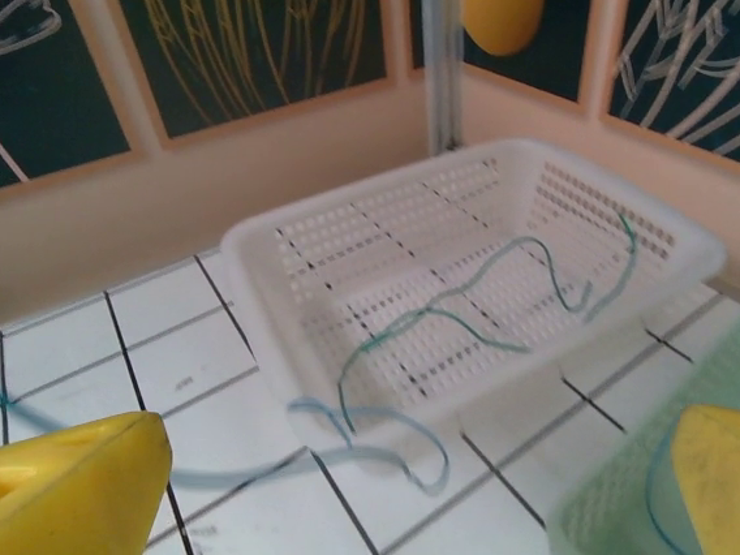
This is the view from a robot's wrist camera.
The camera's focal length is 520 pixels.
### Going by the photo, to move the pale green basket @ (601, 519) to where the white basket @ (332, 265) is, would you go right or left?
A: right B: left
B

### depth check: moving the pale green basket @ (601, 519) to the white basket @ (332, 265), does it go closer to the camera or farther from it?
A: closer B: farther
B

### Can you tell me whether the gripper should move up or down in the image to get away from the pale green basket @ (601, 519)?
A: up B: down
A

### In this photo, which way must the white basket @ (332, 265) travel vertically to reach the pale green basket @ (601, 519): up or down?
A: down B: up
A

